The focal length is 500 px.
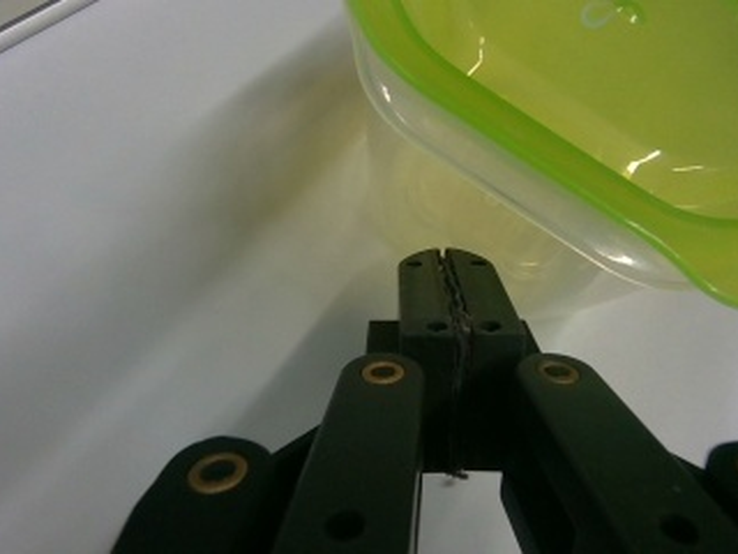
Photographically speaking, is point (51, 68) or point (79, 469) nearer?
point (79, 469)

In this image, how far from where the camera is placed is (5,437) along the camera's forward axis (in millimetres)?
95

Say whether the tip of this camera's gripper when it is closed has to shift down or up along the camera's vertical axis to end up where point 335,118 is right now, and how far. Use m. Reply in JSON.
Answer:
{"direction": "up", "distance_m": 0.051}

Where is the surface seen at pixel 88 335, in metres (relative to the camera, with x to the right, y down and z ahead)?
(-0.058, 0.012, 0.105)

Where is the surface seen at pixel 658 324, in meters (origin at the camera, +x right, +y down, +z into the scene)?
(0.079, 0.013, 0.131)

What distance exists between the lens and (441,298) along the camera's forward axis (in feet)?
0.288

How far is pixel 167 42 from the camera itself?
14.2cm

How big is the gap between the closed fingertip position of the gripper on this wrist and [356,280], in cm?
2.2

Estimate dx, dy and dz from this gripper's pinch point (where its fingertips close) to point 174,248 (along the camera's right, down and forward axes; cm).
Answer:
(-6.1, -1.3, 0.5)

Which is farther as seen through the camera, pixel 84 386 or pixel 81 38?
pixel 81 38

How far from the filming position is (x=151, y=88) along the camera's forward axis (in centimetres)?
13.4

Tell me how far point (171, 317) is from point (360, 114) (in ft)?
0.249

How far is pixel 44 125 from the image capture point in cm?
12.4

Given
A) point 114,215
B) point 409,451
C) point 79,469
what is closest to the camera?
point 409,451

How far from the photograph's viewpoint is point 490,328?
8.0 cm

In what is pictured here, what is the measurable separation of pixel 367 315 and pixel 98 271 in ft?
0.197

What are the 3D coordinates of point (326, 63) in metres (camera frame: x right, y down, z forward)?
(-0.013, -0.064, 0.149)

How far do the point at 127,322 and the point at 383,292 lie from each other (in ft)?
0.185

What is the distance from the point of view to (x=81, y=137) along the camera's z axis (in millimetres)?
124

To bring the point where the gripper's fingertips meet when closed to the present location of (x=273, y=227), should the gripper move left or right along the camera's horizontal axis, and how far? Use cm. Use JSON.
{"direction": "left", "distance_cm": 3.9}

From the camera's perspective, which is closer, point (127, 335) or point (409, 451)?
point (409, 451)

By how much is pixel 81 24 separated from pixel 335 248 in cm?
9.5

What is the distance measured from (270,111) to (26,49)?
0.063 metres

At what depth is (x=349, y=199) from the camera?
0.130 meters

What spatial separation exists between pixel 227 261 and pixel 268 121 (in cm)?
4.4

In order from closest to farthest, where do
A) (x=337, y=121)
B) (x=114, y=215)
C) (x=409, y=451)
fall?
(x=409, y=451) < (x=114, y=215) < (x=337, y=121)

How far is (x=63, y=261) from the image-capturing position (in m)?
0.111
